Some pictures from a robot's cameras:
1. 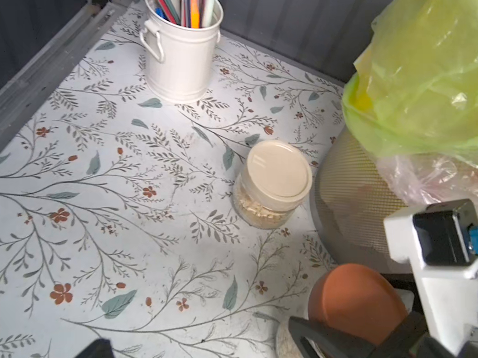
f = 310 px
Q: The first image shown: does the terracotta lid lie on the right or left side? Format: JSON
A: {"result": "right"}
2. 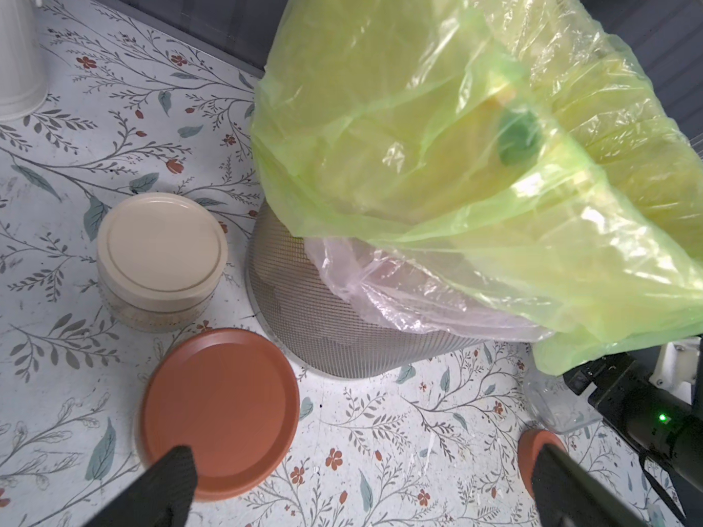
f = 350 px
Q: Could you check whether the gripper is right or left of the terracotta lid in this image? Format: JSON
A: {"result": "right"}
